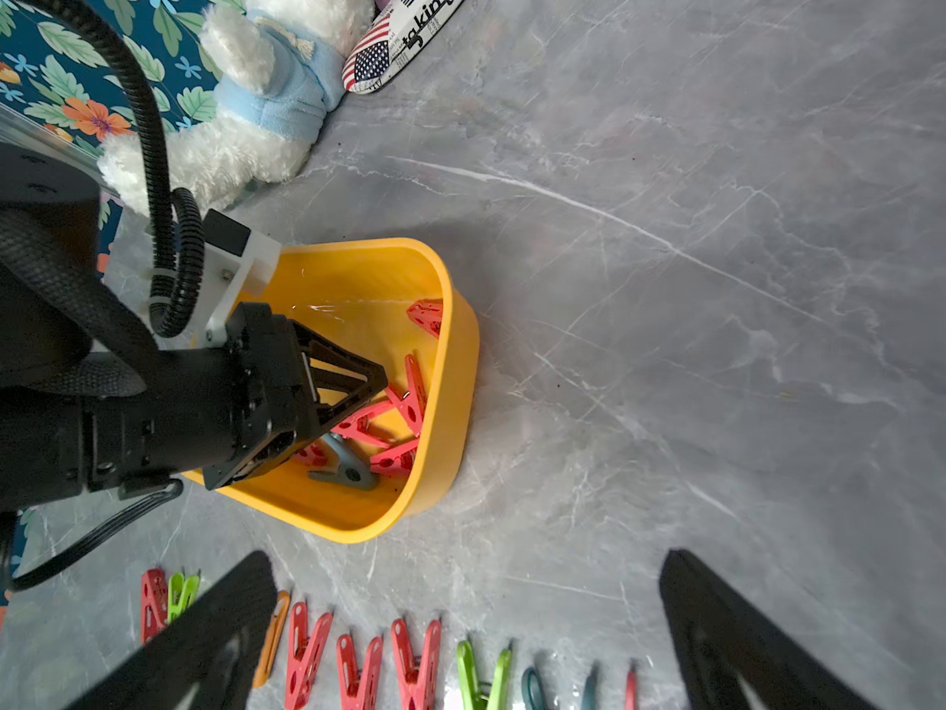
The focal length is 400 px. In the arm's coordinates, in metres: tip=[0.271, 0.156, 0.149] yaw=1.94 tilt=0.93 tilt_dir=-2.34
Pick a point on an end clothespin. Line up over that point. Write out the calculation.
End clothespin: at (414, 669)
Going straight down, the gripper lands at: (590, 534)
Error right in the picture ≈ -0.109 m
Error up in the picture ≈ -0.073 m
Picture right, in the arm's axes = (cos(yaw), sin(yaw)) = (cos(1.94), sin(1.94)) = (-0.361, 0.933)
Picture up, in the arm's axes = (-sin(yaw), cos(yaw)) = (-0.933, -0.361)
Move = error right * picture right + error up * picture up = -0.109 * (-0.361, 0.933) + (-0.073) * (-0.933, -0.361) = (0.107, -0.075) m
New position = tip + move = (0.271, 0.156) + (0.107, -0.075) = (0.378, 0.081) m
Distance to move = sqrt(0.107^2 + (-0.075)^2) = 0.131 m
Already lined up (within 0.02 m)? 0.131 >= 0.02, so no
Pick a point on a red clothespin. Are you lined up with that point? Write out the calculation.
Red clothespin: at (308, 646)
Going straight down, the gripper lands at: (590, 534)
Error right in the picture ≈ -0.186 m
Error up in the picture ≈ -0.070 m
Picture right, in the arm's axes = (cos(yaw), sin(yaw)) = (cos(1.94), sin(1.94)) = (-0.361, 0.933)
Picture up, in the arm's axes = (-sin(yaw), cos(yaw)) = (-0.933, -0.361)
Move = error right * picture right + error up * picture up = -0.186 * (-0.361, 0.933) + (-0.070) * (-0.933, -0.361) = (0.132, -0.148) m
New position = tip + move = (0.271, 0.156) + (0.132, -0.148) = (0.403, 0.008) m
Distance to move = sqrt(0.132^2 + (-0.148)^2) = 0.198 m
Lined up (within 0.02 m)? 0.198 >= 0.02, so no
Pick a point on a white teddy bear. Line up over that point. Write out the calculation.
White teddy bear: at (281, 50)
Going straight down, the gripper lands at: (590, 534)
Error right in the picture ≈ -0.200 m
Error up in the picture ≈ 0.352 m
Picture right, in the arm's axes = (cos(yaw), sin(yaw)) = (cos(1.94), sin(1.94)) = (-0.361, 0.933)
Picture up, in the arm's axes = (-sin(yaw), cos(yaw)) = (-0.933, -0.361)
Move = error right * picture right + error up * picture up = -0.200 * (-0.361, 0.933) + 0.352 * (-0.933, -0.361) = (-0.256, -0.314) m
New position = tip + move = (0.271, 0.156) + (-0.256, -0.314) = (0.015, -0.158) m
Distance to move = sqrt((-0.256)^2 + (-0.314)^2) = 0.405 m
Already lined up (within 0.02 m)? 0.405 >= 0.02, so no
